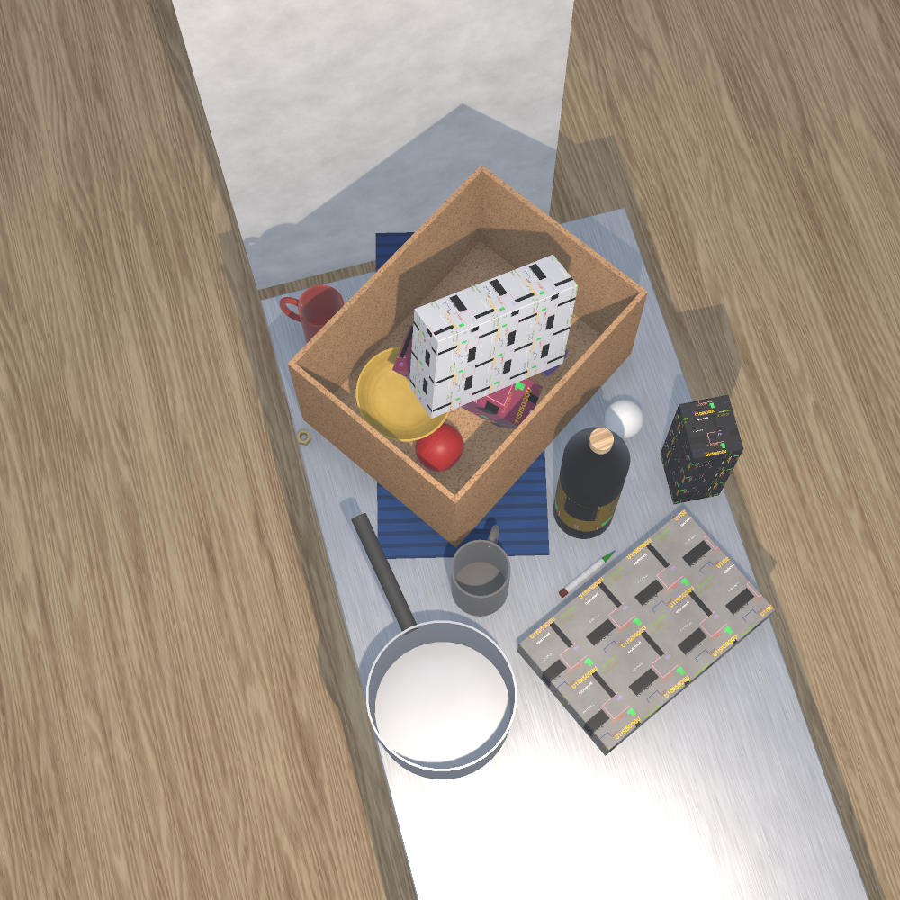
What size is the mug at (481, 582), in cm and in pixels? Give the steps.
Real size ~ 11.0 cm
Endpoints: (481, 540), (481, 616)
Size in pixels = 616 - 540 = 76 px
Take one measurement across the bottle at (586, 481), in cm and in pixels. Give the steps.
Real size ~ 8.4 cm
Endpoints: (560, 473), (620, 492)
Size in pixels = sqrt((620 - 560)**2 + (492 - 473)**2) = 63 px
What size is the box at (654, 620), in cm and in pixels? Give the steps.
Real size ~ 31.0 cm
Endpoints: (560, 701), (728, 558)
Size in pixels = sqrt((728 - 560)**2 + (701 - 558)**2) = 221 px
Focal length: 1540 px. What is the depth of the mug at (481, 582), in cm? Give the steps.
Depth = focal length * real size / size in pixels = 1540 * 11.0 / 76 = 222.9 cm
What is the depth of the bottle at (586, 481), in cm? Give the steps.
Depth = focal length * real size / size in pixels = 1540 * 8.4 / 63 = 205.3 cm
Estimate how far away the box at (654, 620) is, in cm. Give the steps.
Depth = focal length * real size / size in pixels = 1540 * 31.0 / 221 = 216.0 cm
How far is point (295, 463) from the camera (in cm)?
293.3
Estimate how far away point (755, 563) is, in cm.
286.4
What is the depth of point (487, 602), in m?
2.114
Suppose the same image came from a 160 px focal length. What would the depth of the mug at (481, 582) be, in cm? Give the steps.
Depth = focal length * real size / size in pixels = 160 * 11.0 / 76 = 23.2 cm
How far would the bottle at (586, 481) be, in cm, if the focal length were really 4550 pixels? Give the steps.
Depth = focal length * real size / size in pixels = 4550 * 8.4 / 63 = 606.7 cm
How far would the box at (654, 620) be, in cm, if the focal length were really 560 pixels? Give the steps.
Depth = focal length * real size / size in pixels = 560 * 31.0 / 221 = 78.6 cm
